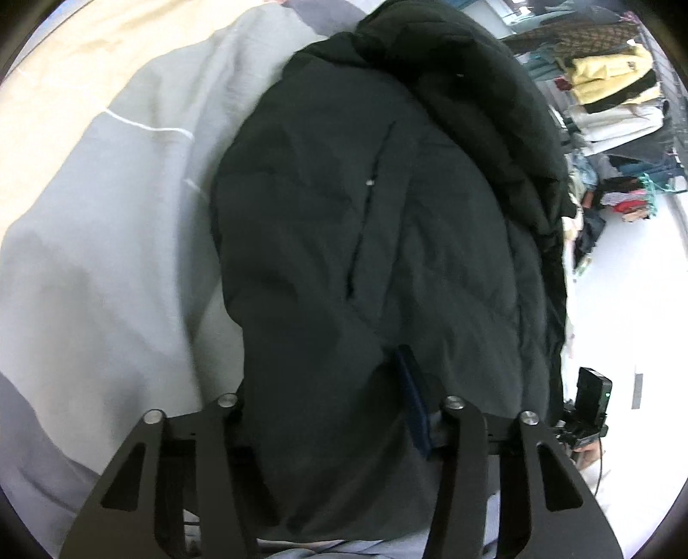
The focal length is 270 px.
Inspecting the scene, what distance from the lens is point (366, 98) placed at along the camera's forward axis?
180 mm

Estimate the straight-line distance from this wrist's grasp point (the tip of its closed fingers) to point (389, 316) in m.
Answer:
0.035

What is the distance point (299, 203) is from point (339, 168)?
41mm

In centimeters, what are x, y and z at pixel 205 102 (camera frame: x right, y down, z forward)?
(-9.3, -12.4, 13.3)

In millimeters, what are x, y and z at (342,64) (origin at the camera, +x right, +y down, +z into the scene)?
(2, -198, 179)

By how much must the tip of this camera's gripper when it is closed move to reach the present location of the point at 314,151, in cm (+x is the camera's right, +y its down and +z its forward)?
(-1.4, -10.9, 0.5)

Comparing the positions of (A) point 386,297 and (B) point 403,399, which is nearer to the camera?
(B) point 403,399

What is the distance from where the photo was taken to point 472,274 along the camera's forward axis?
18.8 centimetres

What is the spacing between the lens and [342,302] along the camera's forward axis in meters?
0.120

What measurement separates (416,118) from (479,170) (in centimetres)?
10.2

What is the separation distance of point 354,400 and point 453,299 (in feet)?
0.342

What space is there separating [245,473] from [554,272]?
0.553 m

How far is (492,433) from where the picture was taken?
0.210 ft

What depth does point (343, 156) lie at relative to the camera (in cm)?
14.9

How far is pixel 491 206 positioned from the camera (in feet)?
0.833

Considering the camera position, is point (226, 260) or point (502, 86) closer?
point (226, 260)

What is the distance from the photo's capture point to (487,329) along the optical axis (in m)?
0.162

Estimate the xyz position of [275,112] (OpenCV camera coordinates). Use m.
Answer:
(-0.039, -0.101, 0.129)

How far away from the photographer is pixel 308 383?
0.087 metres

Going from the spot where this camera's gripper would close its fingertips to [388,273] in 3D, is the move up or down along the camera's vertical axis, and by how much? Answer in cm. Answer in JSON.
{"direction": "up", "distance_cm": 4.0}

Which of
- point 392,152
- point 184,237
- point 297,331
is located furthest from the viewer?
point 392,152

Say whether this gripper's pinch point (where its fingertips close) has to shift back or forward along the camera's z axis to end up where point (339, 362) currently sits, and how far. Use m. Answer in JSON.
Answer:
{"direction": "back", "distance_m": 0.035}

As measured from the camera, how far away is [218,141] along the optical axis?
0.136 m

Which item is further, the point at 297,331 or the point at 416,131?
the point at 416,131

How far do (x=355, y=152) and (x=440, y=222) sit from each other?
81 mm

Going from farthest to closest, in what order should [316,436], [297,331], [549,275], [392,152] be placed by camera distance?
[549,275], [392,152], [297,331], [316,436]

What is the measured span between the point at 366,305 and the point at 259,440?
3.33 inches
